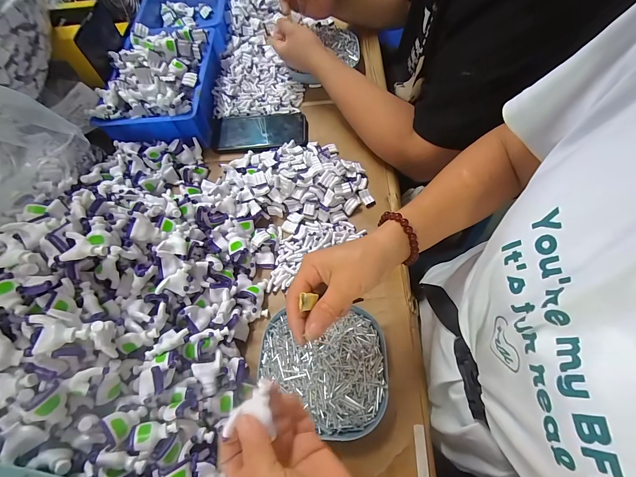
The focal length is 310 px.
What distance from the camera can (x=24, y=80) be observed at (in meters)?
0.461

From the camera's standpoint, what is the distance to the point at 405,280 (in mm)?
416

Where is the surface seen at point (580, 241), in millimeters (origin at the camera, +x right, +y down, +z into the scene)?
(148, 2, 176)

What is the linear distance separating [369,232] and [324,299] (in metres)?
0.211

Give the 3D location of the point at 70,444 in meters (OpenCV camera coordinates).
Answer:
(-0.218, 0.182, 0.276)

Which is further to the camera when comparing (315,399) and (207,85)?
(207,85)

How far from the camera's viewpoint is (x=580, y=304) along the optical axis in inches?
6.74

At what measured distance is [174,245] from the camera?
0.376m

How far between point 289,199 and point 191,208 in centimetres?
13.8

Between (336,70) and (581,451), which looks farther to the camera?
(336,70)

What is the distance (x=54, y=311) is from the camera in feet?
0.923

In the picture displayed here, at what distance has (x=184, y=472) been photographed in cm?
27.8

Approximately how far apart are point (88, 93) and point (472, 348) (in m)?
0.695

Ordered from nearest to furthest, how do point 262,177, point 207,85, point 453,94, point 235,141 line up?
point 453,94 → point 262,177 → point 235,141 → point 207,85

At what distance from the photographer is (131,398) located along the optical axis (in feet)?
1.006

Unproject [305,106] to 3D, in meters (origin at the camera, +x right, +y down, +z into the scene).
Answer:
(-0.023, -0.249, 0.588)

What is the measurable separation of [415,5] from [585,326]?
0.651 meters

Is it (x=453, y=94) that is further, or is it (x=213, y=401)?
(x=453, y=94)

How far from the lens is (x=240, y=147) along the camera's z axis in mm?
546

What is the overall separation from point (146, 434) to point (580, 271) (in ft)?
1.188

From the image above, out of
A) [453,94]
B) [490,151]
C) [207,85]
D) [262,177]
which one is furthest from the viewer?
[207,85]

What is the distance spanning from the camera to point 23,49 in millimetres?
452

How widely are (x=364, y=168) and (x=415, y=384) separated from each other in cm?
32.2
